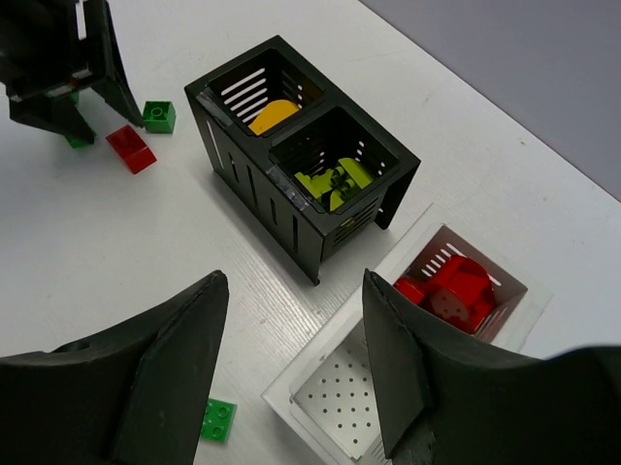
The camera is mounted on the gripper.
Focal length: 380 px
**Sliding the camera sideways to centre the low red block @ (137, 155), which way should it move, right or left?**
Left

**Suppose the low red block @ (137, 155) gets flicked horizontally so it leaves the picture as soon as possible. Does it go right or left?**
Left

